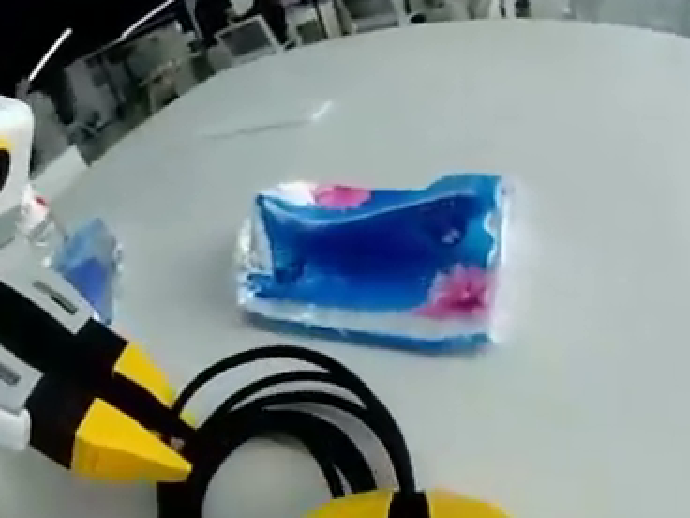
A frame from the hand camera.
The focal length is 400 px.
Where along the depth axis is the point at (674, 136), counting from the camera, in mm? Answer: 231 millimetres
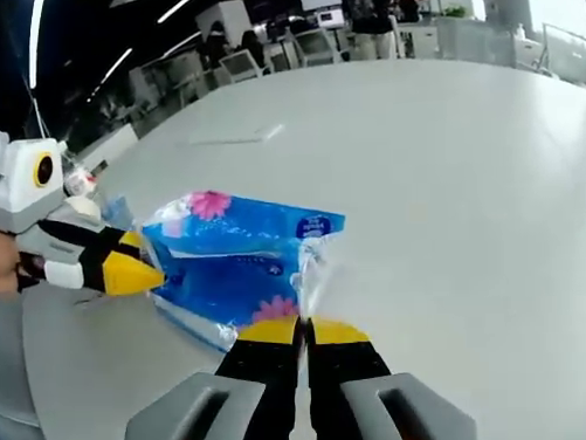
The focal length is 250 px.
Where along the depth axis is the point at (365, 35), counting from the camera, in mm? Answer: 1913 millimetres
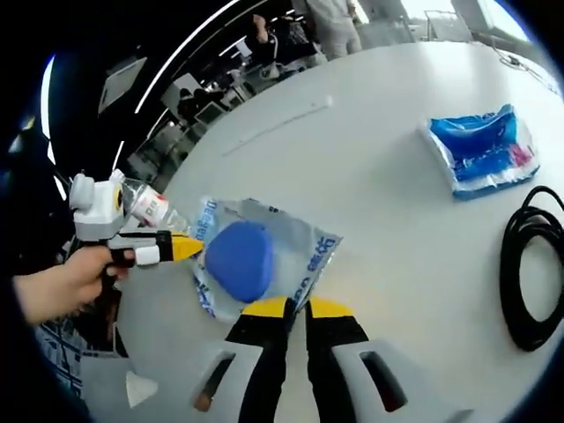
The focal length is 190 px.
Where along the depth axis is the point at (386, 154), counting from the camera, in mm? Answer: 171 millimetres
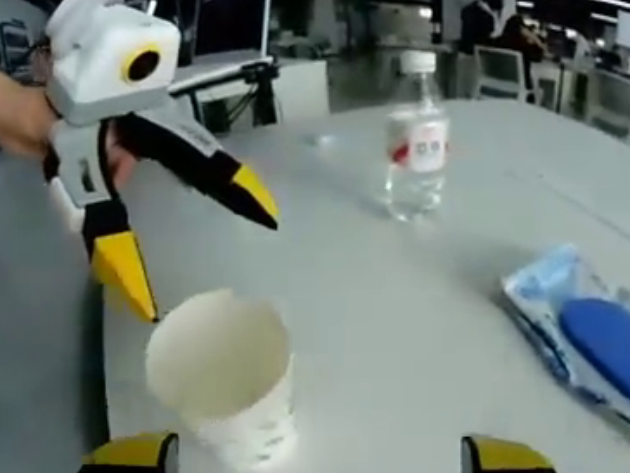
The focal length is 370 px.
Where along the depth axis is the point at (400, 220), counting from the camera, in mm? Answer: 386 millimetres
